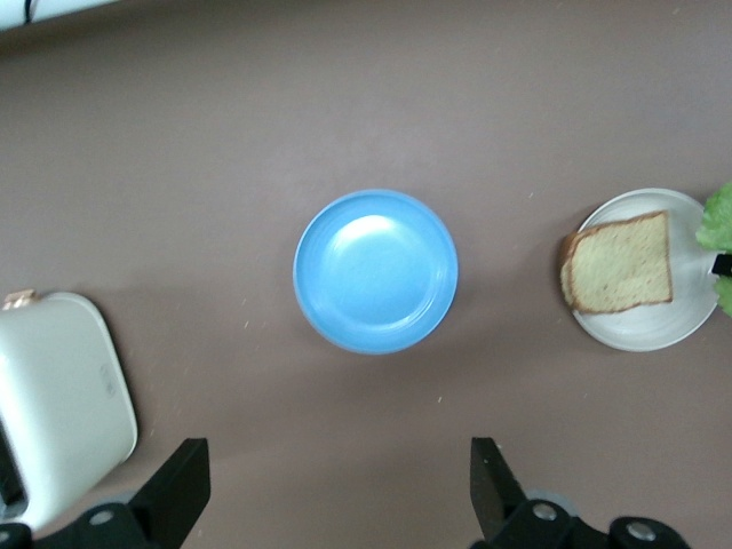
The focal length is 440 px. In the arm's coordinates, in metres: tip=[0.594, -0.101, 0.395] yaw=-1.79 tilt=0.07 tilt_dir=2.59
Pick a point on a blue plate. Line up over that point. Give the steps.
Blue plate: at (374, 271)
Where the gripper would land: (368, 280)
Gap right in the picture ≈ 0.007 m
Gap up in the picture ≈ 0.011 m
Picture right, in the arm's axes = (cos(yaw), sin(yaw)) = (cos(-1.79), sin(-1.79)) = (-0.217, -0.976)
Picture up, in the arm's axes = (-sin(yaw), cos(yaw)) = (0.976, -0.217)
Move = gap right * picture right + gap up * picture up = 0.007 * (-0.217, -0.976) + 0.011 * (0.976, -0.217) = (0.009, -0.009) m
Goal = tip + move = (0.594, -0.101) + (0.009, -0.009) = (0.603, -0.110) m
Length of the move = sqrt(0.009^2 + (-0.009)^2) = 0.013 m
Lined up already (within 0.02 m)? 0.013 < 0.02, so yes
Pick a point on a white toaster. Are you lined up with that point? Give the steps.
White toaster: at (66, 414)
Where the gripper would land: (368, 280)
Gap right in the picture ≈ -0.319 m
Gap up in the picture ≈ -0.121 m
Picture right, in the arm's axes = (cos(yaw), sin(yaw)) = (cos(-1.79), sin(-1.79)) = (-0.217, -0.976)
Picture up, in the arm's axes = (-sin(yaw), cos(yaw)) = (0.976, -0.217)
Move = gap right * picture right + gap up * picture up = -0.319 * (-0.217, -0.976) + (-0.121) * (0.976, -0.217) = (-0.049, 0.338) m
Goal = tip + move = (0.594, -0.101) + (-0.049, 0.338) = (0.545, 0.237) m
Length of the move = sqrt((-0.049)^2 + 0.338^2) = 0.342 m
Lined up (within 0.02 m)? 0.342 >= 0.02, so no
